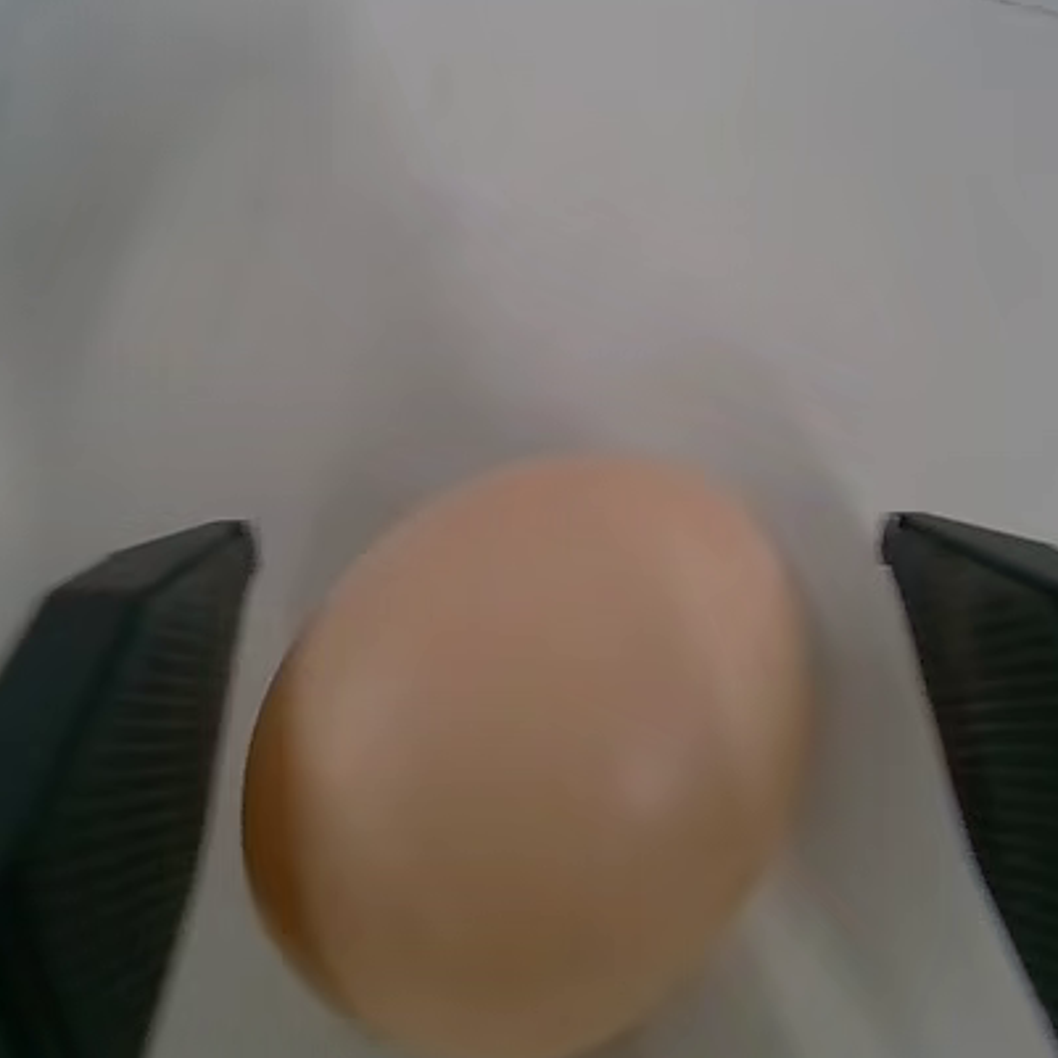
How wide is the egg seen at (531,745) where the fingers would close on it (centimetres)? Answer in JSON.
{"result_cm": 4.3}
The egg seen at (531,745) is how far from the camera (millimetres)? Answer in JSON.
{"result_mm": 75}
